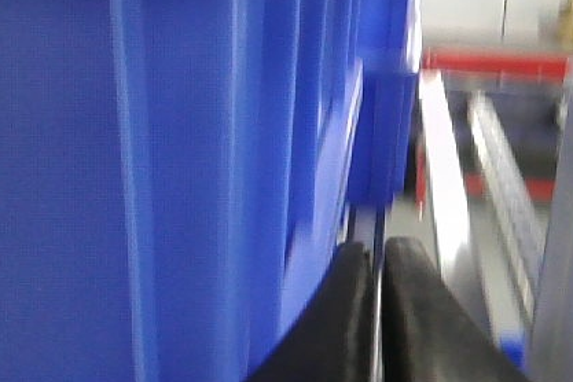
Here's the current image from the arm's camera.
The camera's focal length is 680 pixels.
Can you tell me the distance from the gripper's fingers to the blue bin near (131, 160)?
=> 9.4 cm.
